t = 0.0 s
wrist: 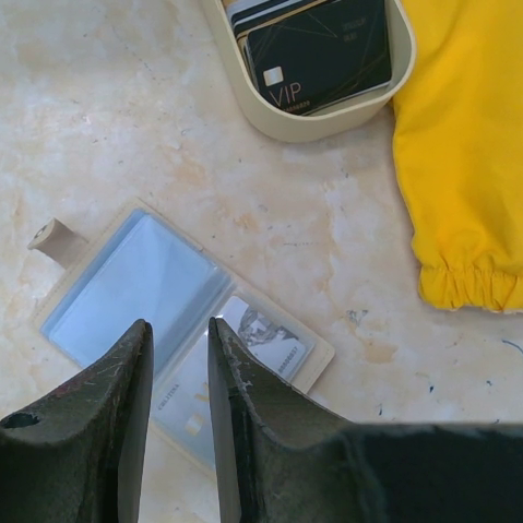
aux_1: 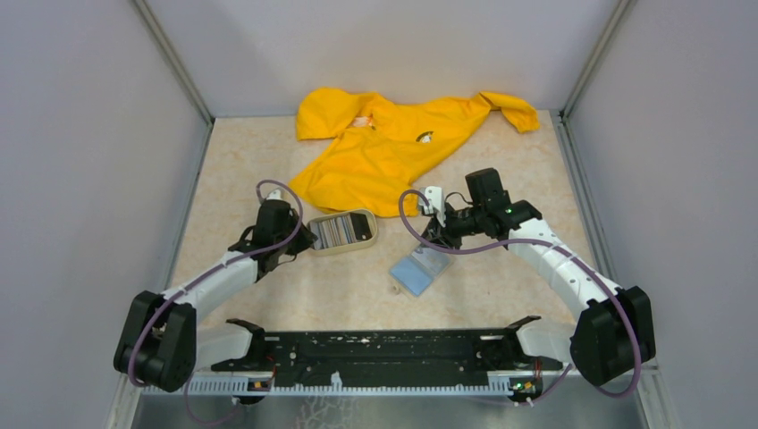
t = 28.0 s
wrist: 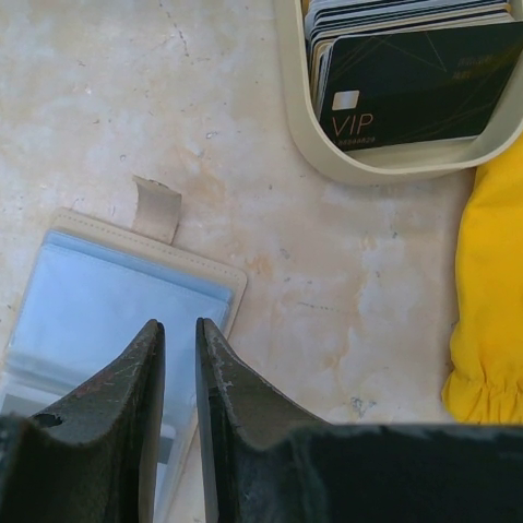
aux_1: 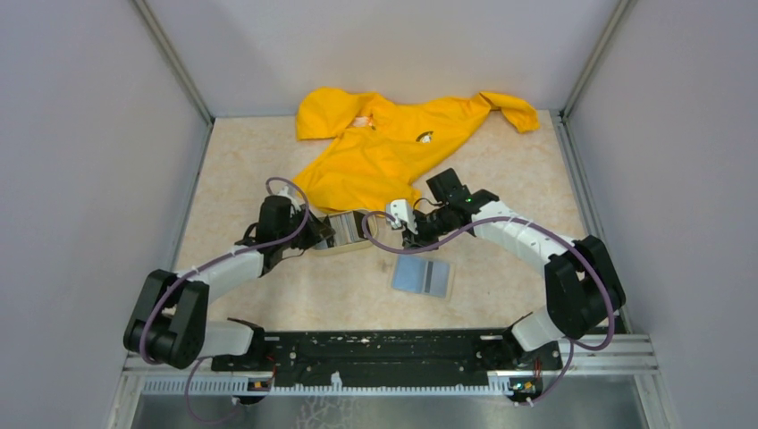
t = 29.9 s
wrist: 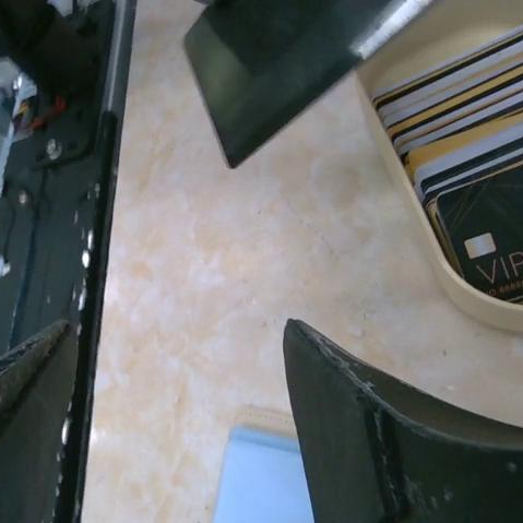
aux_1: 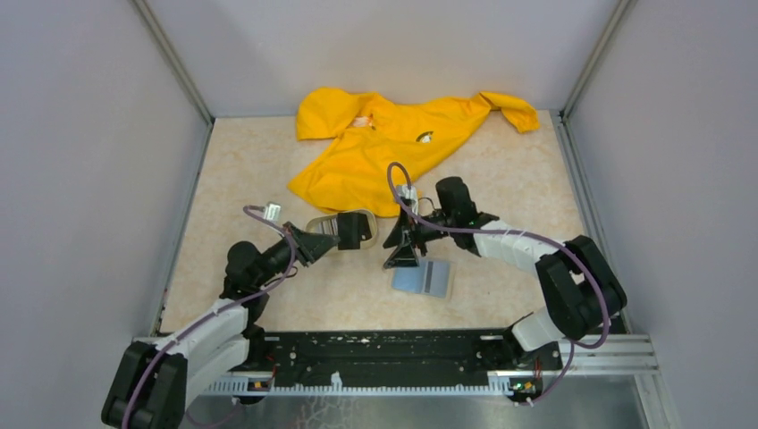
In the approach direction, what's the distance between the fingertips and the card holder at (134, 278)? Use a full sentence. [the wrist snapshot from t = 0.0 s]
The fingertips would come level with the card holder at (134, 278) after a forward move of 9.6 centimetres.

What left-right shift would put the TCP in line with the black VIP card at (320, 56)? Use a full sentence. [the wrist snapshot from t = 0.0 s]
To line the gripper up with the black VIP card at (320, 56), it needs to move 8.0 centimetres to the right.

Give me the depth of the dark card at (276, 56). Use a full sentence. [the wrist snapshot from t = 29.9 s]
The dark card at (276, 56) sits 13.8 centimetres from the camera.

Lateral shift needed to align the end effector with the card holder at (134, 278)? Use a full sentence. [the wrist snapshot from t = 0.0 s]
With respect to the gripper tips, the lateral displacement of the card holder at (134, 278) is 3.0 centimetres to the left.

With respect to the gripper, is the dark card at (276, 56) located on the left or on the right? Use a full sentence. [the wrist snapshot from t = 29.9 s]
The lateral correction needed for the dark card at (276, 56) is to the right.

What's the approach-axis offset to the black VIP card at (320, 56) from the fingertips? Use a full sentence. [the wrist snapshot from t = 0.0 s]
Along the tool axis, the black VIP card at (320, 56) sits beyond the tool tip by 19.3 centimetres.

